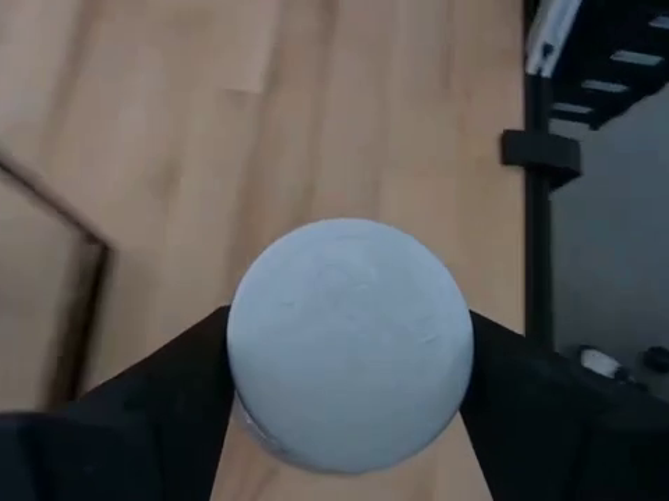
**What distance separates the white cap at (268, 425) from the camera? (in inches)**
That's 3.4in.

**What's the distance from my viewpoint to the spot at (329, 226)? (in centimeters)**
Around 9.9cm.

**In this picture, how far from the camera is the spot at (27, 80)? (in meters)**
0.299m, roughly.

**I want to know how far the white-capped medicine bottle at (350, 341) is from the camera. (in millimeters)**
About 91mm.

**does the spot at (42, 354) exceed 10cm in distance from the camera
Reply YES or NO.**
YES

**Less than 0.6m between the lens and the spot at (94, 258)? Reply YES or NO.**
YES

